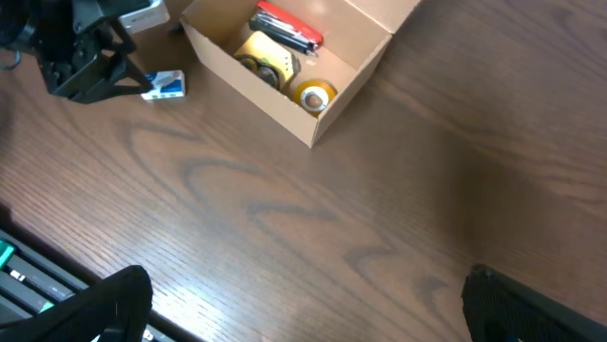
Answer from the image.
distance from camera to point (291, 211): 40.9 centimeters
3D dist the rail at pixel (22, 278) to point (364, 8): 48.4 centimeters
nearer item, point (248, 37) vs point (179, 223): point (179, 223)
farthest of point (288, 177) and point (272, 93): point (288, 177)
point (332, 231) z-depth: 40.7 centimeters
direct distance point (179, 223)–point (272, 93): 19.2 centimeters
